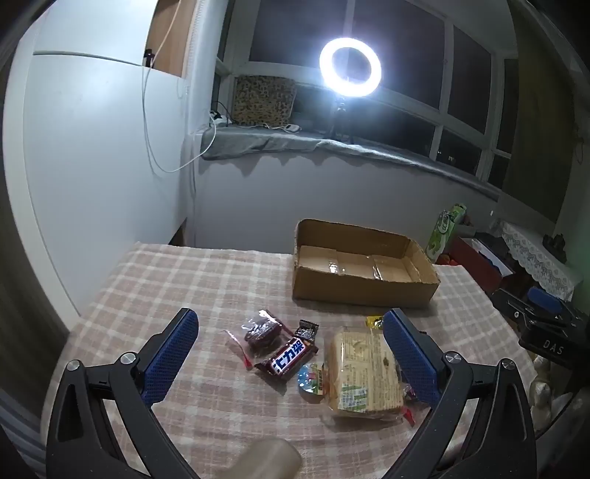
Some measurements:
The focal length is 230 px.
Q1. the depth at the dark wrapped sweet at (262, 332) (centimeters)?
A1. 26.1 centimeters

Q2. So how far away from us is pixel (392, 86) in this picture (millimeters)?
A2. 1229 millimeters

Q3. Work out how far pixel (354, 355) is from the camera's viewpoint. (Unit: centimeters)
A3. 22.5 centimeters

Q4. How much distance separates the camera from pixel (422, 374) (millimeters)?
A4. 63 millimeters

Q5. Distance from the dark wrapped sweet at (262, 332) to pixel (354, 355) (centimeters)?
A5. 11.3 centimeters

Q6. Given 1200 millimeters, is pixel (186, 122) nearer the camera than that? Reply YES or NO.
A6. YES

